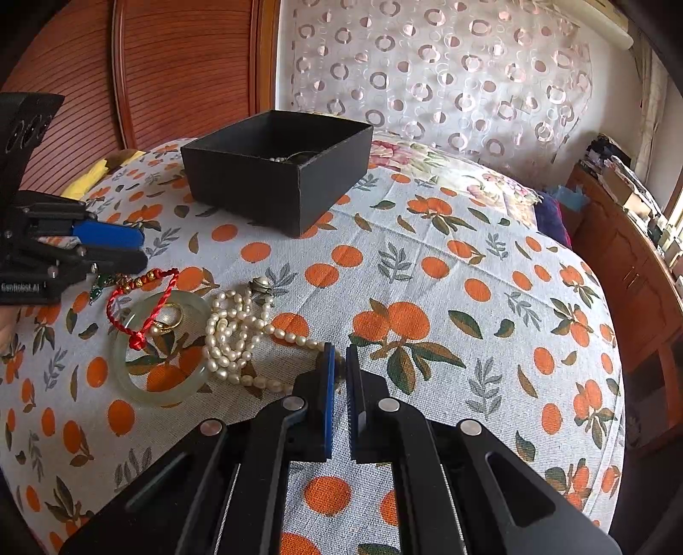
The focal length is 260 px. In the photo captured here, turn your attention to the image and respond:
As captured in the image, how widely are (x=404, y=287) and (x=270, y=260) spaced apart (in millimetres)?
88

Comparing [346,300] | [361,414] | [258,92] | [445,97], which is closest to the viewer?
[361,414]

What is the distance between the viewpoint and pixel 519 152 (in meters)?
1.390

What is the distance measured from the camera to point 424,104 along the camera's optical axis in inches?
58.23

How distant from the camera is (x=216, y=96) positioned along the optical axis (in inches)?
31.93

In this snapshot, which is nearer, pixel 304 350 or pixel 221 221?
pixel 304 350

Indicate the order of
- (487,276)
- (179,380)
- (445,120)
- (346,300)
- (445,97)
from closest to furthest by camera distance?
(179,380), (346,300), (487,276), (445,97), (445,120)

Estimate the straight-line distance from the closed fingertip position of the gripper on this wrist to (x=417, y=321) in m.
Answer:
0.050

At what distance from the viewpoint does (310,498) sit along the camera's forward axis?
0.084m

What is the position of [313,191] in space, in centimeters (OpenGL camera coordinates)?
(-1.8, 6.5, -16.9)

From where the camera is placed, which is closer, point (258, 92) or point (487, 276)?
point (487, 276)

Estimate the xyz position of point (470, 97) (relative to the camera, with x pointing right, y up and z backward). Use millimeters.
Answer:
(902, 1324, -1297)

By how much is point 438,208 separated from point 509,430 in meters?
0.195

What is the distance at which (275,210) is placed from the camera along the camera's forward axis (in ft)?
0.566

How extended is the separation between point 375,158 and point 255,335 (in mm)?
978

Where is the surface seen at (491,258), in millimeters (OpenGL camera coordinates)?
(124, 24, -190)

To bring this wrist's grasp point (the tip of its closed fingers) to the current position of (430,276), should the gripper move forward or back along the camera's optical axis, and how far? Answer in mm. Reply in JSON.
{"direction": "forward", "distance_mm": 41}

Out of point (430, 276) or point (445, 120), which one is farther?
point (445, 120)

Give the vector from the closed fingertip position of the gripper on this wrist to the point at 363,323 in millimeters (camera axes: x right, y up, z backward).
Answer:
(11, 17, -14)

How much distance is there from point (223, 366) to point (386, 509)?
10.0 centimetres

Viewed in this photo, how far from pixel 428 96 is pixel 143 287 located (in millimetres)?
2018

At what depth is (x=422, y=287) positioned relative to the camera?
163 millimetres

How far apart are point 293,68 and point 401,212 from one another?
2.236 meters

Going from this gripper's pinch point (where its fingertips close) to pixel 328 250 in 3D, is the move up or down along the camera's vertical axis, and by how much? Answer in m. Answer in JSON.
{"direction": "up", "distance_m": 0.062}

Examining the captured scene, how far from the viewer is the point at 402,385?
12.1 cm

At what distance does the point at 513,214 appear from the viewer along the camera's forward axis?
0.799 metres

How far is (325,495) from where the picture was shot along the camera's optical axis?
86 millimetres
